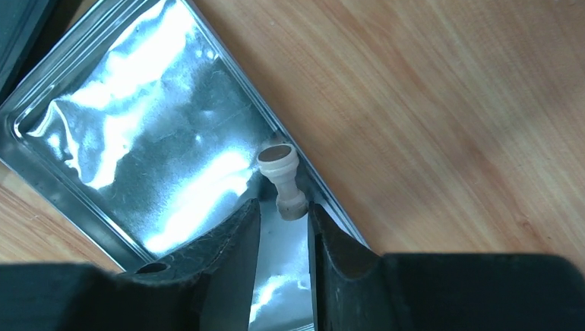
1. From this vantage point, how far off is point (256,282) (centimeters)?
approx. 18.4 centimeters
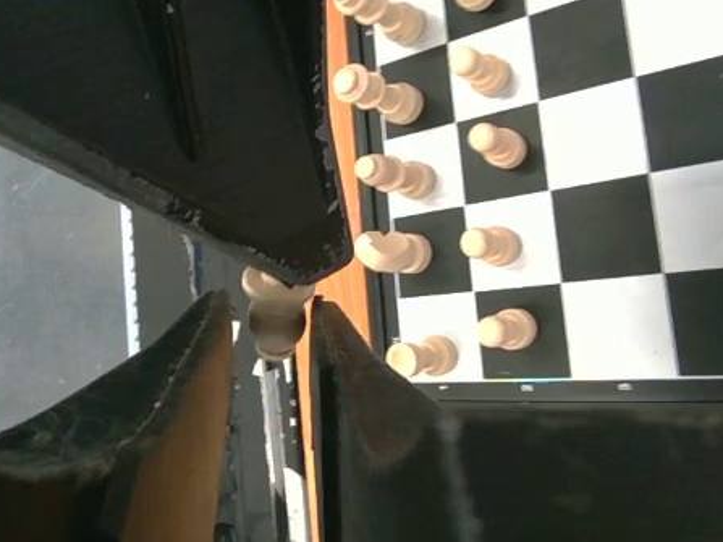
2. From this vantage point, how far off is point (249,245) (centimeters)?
approx. 11.0 centimeters
